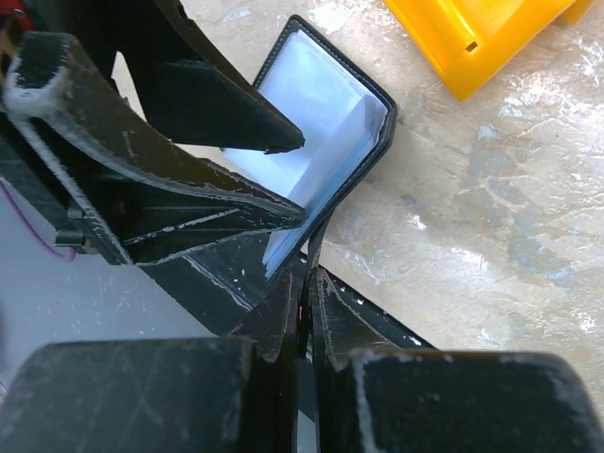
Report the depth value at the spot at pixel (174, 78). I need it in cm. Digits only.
15.1
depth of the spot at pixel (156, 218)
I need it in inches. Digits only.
5.6
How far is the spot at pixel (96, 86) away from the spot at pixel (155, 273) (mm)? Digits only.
268
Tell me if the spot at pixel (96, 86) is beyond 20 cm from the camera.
no
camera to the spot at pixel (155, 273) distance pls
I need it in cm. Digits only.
33.3
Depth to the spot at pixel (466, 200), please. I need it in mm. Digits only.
203
